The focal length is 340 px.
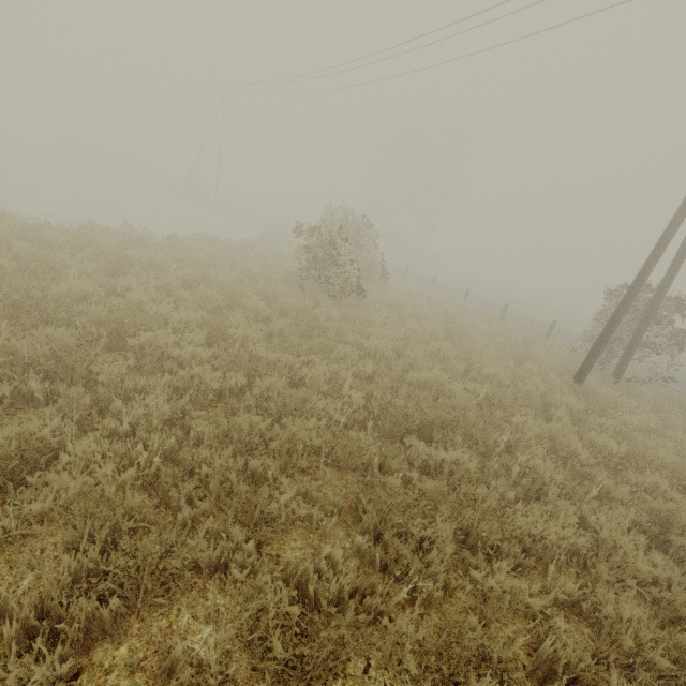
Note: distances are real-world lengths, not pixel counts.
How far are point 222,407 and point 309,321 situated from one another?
3236mm

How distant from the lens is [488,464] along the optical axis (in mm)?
5324

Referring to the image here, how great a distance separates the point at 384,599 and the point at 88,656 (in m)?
2.08

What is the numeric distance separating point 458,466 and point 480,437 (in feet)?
3.60

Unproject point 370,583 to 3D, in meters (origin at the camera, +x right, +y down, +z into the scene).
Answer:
(0.22, 1.96, 2.79)

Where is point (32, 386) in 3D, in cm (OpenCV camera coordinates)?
(-341, 48, 377)

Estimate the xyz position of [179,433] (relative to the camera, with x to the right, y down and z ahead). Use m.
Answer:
(-1.83, 1.01, 3.84)

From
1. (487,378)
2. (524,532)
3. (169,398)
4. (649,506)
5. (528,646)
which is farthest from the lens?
(487,378)

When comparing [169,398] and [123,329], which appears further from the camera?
[123,329]

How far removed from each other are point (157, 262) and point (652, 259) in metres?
13.0

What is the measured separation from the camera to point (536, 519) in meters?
4.00

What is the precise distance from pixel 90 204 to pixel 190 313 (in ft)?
62.9

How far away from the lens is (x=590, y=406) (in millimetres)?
8484

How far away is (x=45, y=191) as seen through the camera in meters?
19.7

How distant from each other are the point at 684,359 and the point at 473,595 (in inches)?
1214

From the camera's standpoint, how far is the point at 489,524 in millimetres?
3605

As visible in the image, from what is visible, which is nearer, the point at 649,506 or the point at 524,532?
the point at 524,532

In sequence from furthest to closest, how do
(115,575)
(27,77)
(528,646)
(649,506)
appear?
(27,77), (649,506), (528,646), (115,575)

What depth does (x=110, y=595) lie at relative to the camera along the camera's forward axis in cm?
238

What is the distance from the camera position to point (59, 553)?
104 inches

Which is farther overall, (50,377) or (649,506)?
(649,506)
